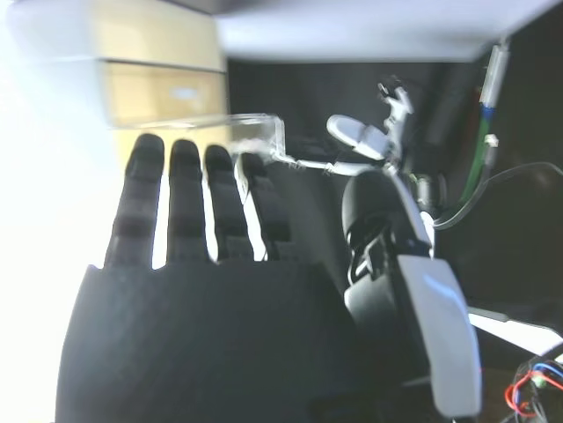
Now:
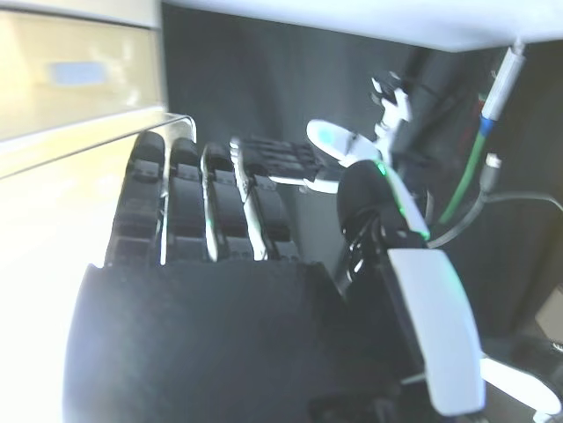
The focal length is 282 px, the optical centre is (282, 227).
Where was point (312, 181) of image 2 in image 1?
[334, 164]
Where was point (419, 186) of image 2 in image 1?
[431, 169]
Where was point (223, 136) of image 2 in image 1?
hidden
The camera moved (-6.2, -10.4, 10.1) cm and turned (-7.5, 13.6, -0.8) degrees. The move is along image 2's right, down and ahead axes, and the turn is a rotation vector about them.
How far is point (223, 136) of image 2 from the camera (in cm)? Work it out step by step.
In image 1: hidden, so can't triangulate
Depth by eye ≈ 70.3 cm
